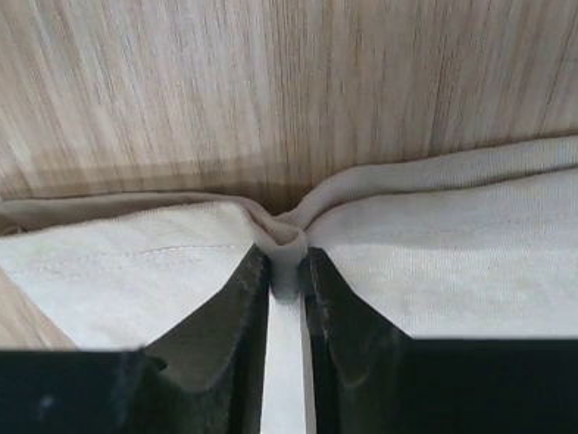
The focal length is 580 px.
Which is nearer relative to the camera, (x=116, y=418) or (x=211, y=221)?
(x=116, y=418)

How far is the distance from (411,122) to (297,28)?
1.34 inches

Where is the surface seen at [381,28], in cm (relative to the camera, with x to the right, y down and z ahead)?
(1.9, -3.8, 11.5)

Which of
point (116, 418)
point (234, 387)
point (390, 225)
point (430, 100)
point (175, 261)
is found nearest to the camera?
point (116, 418)

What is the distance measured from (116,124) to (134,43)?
24 mm

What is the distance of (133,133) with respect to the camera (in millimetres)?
143

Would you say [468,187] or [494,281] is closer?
[468,187]

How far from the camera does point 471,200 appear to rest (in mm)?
142

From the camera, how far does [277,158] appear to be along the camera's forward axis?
0.14 meters

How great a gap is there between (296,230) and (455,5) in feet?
0.22

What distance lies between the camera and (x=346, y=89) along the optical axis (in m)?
0.13

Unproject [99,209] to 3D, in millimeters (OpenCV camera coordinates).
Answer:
(-53, -2, 162)

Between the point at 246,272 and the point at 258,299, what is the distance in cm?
1.0

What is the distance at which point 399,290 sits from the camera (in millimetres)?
169

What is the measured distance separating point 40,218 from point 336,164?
8.7 centimetres

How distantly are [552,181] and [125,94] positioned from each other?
0.10 m

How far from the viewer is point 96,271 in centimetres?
17.6

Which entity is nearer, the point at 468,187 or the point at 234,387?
the point at 234,387

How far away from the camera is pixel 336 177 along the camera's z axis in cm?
14.4

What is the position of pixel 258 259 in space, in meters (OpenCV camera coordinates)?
(-0.007, 0.010, 0.142)

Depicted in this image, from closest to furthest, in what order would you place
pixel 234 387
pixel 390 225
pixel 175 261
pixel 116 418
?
pixel 116 418, pixel 234 387, pixel 390 225, pixel 175 261

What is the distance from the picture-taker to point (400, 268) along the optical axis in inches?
6.36

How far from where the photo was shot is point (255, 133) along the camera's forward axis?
0.14m
